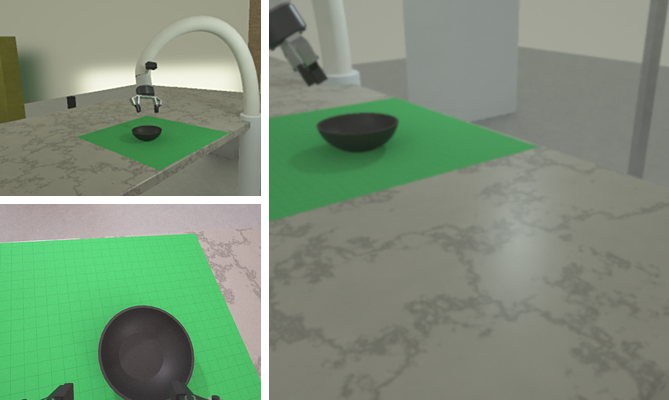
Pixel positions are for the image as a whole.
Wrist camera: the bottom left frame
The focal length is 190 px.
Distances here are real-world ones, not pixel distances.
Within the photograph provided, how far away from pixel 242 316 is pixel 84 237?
992mm

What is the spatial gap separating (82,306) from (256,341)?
252 mm

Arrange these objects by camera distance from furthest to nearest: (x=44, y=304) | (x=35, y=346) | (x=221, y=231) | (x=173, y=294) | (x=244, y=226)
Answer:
(x=244, y=226)
(x=221, y=231)
(x=173, y=294)
(x=44, y=304)
(x=35, y=346)

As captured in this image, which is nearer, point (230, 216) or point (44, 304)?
point (44, 304)

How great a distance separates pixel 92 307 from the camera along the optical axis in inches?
10.00

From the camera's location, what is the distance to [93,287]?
266 millimetres

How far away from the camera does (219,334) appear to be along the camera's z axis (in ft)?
0.892

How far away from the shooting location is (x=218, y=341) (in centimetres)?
26.7

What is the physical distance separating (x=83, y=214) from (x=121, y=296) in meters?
1.072

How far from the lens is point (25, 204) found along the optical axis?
1115 mm

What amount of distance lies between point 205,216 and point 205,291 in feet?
4.203

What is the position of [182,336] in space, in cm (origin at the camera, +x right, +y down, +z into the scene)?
(6.2, 4.1, 23.0)

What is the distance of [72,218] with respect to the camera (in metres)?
1.136

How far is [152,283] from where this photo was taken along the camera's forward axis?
28.7 cm

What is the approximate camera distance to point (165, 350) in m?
0.242

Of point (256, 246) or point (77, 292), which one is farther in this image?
point (256, 246)

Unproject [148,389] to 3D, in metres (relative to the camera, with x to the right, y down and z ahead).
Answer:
(0.020, 0.097, 0.214)

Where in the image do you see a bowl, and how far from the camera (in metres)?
(145, 353), 0.237 metres
